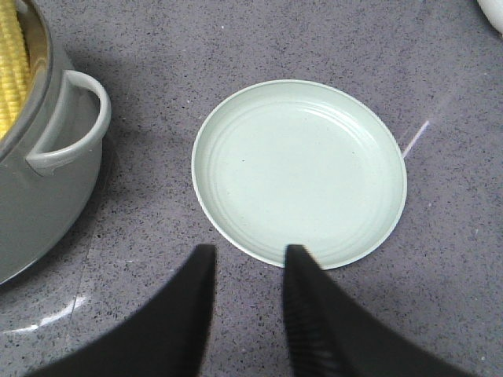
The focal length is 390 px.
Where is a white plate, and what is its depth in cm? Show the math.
Position in the image: (297, 165)
Edges: (192, 168), (405, 179)
Apparent size = sqrt((405 - 192)^2 + (179 - 168)^2) = 213 px
Physical size ≈ 19.8 cm
Depth = focal length * physical size / apparent size = 390 * 19.8 / 213 = 36.3 cm
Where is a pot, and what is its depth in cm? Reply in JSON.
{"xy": [51, 148], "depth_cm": 25.5}
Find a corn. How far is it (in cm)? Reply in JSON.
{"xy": [14, 71], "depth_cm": 26.6}
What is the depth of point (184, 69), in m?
0.446
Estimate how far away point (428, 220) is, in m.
0.381
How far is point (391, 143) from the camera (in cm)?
38.5
